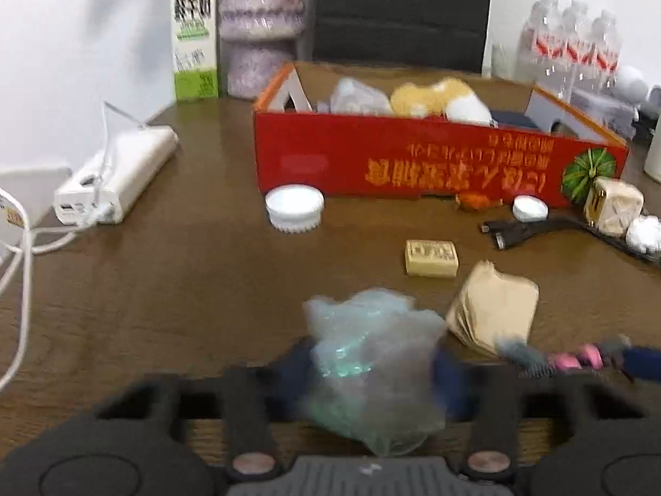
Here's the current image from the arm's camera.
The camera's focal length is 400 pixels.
estimated width of the white bottle cap at 294,208	3.9 cm
longest extent of the small cream block at 434,259	3.3 cm
farther from lens, the power strip at 138,152 or the white bottle cap at 294,208	The power strip
deeper of the red box at 342,154 and the small cream block at 434,259	The red box
